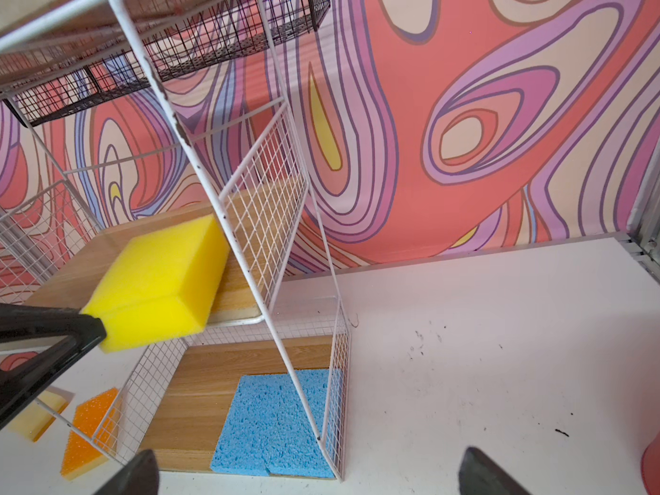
- If the yellow sponge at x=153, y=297 is the target, is a rightward correction in the camera view the wrong move?
= yes
- Suppose the arm on whichever side of the frame is closer handles the yellow sponge. Is that the right-side arm?
= no
- Which side should I shove the bottom board at x=187, y=424 from, left or right, so it slides out of the frame across the closer side edge?
= right
